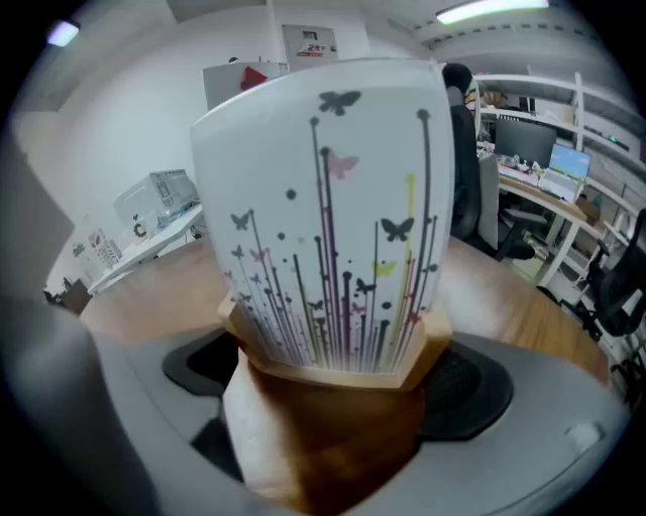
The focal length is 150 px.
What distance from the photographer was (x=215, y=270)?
21.4 centimetres

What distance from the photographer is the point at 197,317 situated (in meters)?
0.142

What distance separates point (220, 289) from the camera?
178 millimetres
